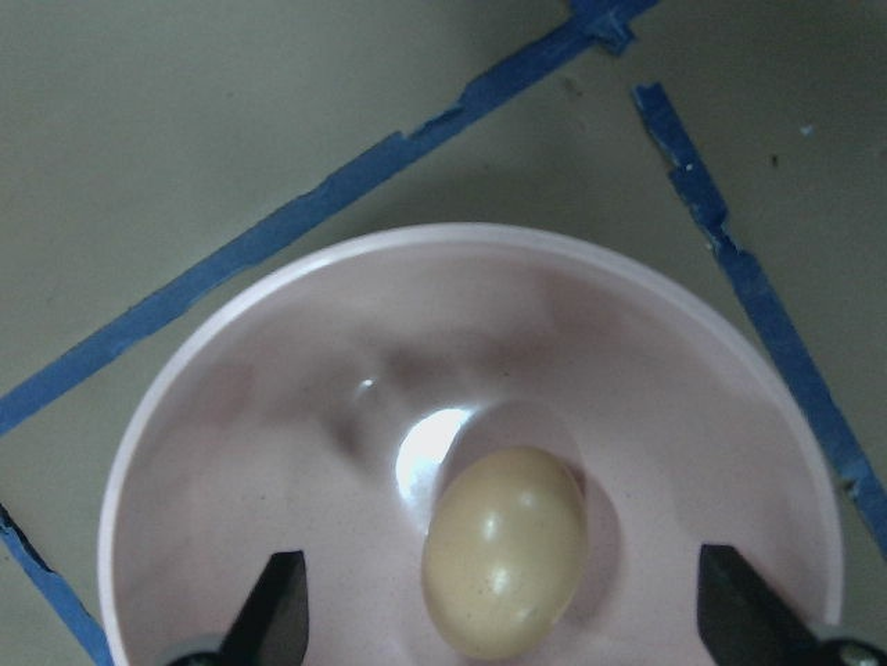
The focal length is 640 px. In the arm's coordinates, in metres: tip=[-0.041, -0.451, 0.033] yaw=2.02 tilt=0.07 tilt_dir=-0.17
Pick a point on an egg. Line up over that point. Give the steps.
Egg: pixel (503, 547)
Spot straight below the gripper: (496, 565)
Error right in the picture ≈ 0.002 m
Error up in the picture ≈ 0.006 m
Picture right, in the arm's axes = (cos(yaw), sin(yaw)) = (cos(2.02), sin(2.02)) = (-0.434, 0.901)
Picture up, in the arm's axes = (-sin(yaw), cos(yaw)) = (-0.901, -0.434)
Move = error right × picture right + error up × picture up = 0.002 × (-0.434, 0.901) + 0.006 × (-0.901, -0.434) = (-0.006, -0.001) m
Goal = tip + move = (-0.041, -0.451) + (-0.006, -0.001) = (-0.047, -0.452) m
Length of the move = √((-0.006)² + (-0.001)²) = 0.006 m
Lined up to begin with (within 0.02 m)? 0.006 < 0.02, so yes
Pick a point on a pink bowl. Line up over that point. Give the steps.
Pink bowl: pixel (277, 415)
Spot straight below the gripper: (496, 565)
Error right in the picture ≈ -0.058 m
Error up in the picture ≈ 0.034 m
Picture right, in the arm's axes = (cos(yaw), sin(yaw)) = (cos(2.02), sin(2.02)) = (-0.434, 0.901)
Picture up, in the arm's axes = (-sin(yaw), cos(yaw)) = (-0.901, -0.434)
Move = error right × picture right + error up × picture up = -0.058 × (-0.434, 0.901) + 0.034 × (-0.901, -0.434) = (-0.005, -0.067) m
Goal = tip + move = (-0.041, -0.451) + (-0.005, -0.067) = (-0.046, -0.518) m
Length of the move = √((-0.005)² + (-0.067)²) = 0.067 m
Lined up to begin with (within 0.02 m)? 0.067 ≥ 0.02, so no
